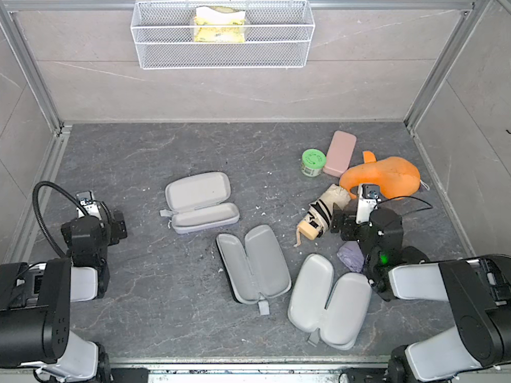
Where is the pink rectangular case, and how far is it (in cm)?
(342, 149), 112.8 cm
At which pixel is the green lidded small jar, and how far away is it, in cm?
(313, 160), 107.2 cm
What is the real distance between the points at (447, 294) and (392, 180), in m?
0.539
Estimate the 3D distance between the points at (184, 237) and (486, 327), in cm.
66.4
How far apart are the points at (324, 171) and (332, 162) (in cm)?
3.7
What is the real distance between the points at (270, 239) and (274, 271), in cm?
7.8
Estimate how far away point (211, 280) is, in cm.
89.7
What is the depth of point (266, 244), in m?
0.945
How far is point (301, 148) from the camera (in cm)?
116.7
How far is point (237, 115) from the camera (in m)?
1.260
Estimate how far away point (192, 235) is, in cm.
97.6
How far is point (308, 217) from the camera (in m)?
0.967
